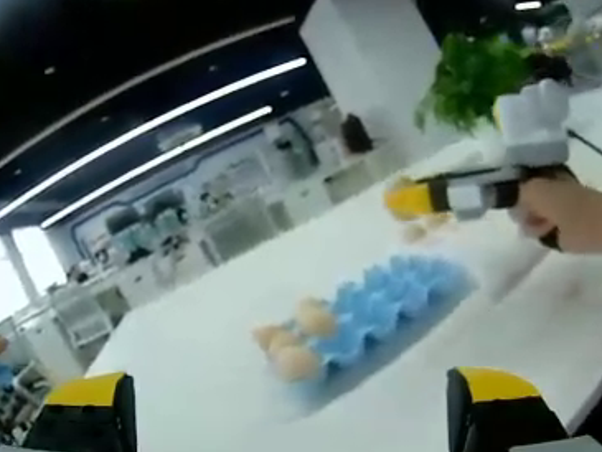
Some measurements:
Not the pixel distance, the real one: how far is pixel column 99, row 403 from pixel column 437, row 241? About 47 centimeters
How far is pixel column 274, row 337 from pixel column 18, row 20? About 297 centimeters
I'm checking: pixel column 99, row 403 further than 4 centimeters from the camera? Return a boolean. True
Find the depth of pixel column 437, row 241. About 48 centimeters
How far from the camera would you say pixel column 226, row 251 is? About 225 centimeters
Judging by depth only, is pixel column 274, row 337 nearer to the viewer than pixel column 154, row 286? Return a boolean. True
Judge whether pixel column 243, row 20 lies more than 840 centimeters away from the camera. Return a boolean. False
Estimate the distance that separates pixel column 226, row 251 and pixel column 154, row 286. About 92 centimeters
